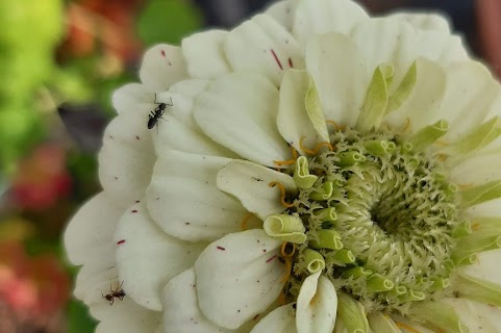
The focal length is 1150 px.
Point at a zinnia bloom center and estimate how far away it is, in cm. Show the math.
Location: (374, 218)
Edges: (330, 134), (418, 301)
Apparent size = sqrt((418 - 330)^2 + (301 - 134)^2) = 189 px
True size: about 3.0 cm
Distance from the camera = focal length * true size / apparent size = 1150 * 3.0 / 189 = 18.3 cm
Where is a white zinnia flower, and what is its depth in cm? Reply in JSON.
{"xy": [320, 242], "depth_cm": 18.1}
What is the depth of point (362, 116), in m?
0.189
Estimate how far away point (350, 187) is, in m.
0.185
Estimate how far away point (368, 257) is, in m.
0.183
